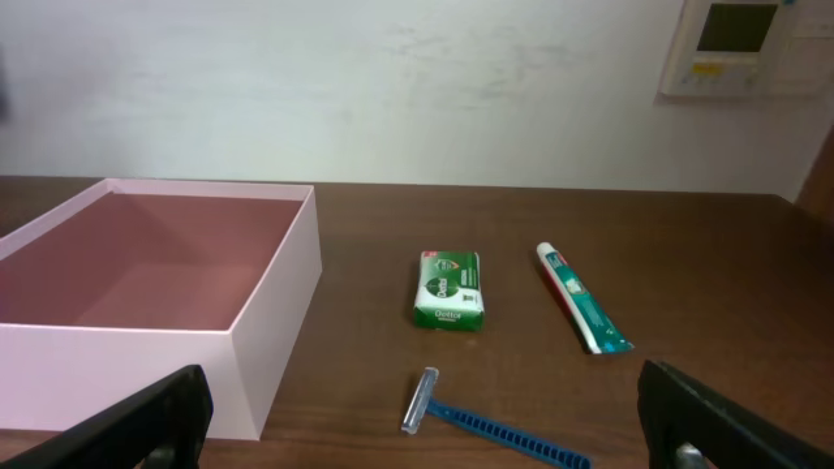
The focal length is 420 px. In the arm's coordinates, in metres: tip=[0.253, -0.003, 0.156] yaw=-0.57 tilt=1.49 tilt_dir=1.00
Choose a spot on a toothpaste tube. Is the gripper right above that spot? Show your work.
Toothpaste tube: pixel (603, 338)
Going straight down, the gripper lands: below the image
Gap right in the image: about 0.157 m
Gap up in the image: about 0.187 m
Image right, in the arm's axes = (cos(yaw), sin(yaw)) = (cos(-0.57), sin(-0.57)) = (0.842, -0.540)
Image up, in the arm's axes = (-sin(yaw), cos(yaw)) = (0.540, 0.842)
Move = gap right * image right + gap up * image up = 0.157 * (0.842, -0.540) + 0.187 * (0.540, 0.842) = (0.233, 0.073) m
Goal = tip + move = (0.253, -0.003) + (0.233, 0.073) = (0.486, 0.070) m
Length of the move = sqrt(0.233^2 + 0.073^2) = 0.244 m
Lined up (within 0.02 m)? 0.244 >= 0.02, so no
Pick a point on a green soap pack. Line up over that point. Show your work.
Green soap pack: pixel (450, 301)
Going straight down, the gripper lands: below the image
Gap right in the image: about 0.033 m
Gap up in the image: about 0.209 m
Image right, in the arm's axes = (cos(yaw), sin(yaw)) = (cos(-0.57), sin(-0.57)) = (0.842, -0.540)
Image up, in the arm's axes = (-sin(yaw), cos(yaw)) = (0.540, 0.842)
Move = gap right * image right + gap up * image up = 0.033 * (0.842, -0.540) + 0.209 * (0.540, 0.842) = (0.141, 0.158) m
Goal = tip + move = (0.253, -0.003) + (0.141, 0.158) = (0.394, 0.155) m
Length of the move = sqrt(0.141^2 + 0.158^2) = 0.212 m
Already lined up (within 0.02 m)? 0.212 >= 0.02, so no
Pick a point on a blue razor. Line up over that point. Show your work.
Blue razor: pixel (488, 429)
Going straight down, the gripper lands: below the image
Gap right in the image: about 0.053 m
Gap up in the image: about 0.109 m
Image right, in the arm's axes = (cos(yaw), sin(yaw)) = (cos(-0.57), sin(-0.57)) = (0.842, -0.540)
Image up, in the arm's axes = (-sin(yaw), cos(yaw)) = (0.540, 0.842)
Move = gap right * image right + gap up * image up = 0.053 * (0.842, -0.540) + 0.109 * (0.540, 0.842) = (0.103, 0.063) m
Goal = tip + move = (0.253, -0.003) + (0.103, 0.063) = (0.356, 0.060) m
Length of the move = sqrt(0.103^2 + 0.063^2) = 0.121 m
Already lined up (within 0.02 m)? 0.121 >= 0.02, so no
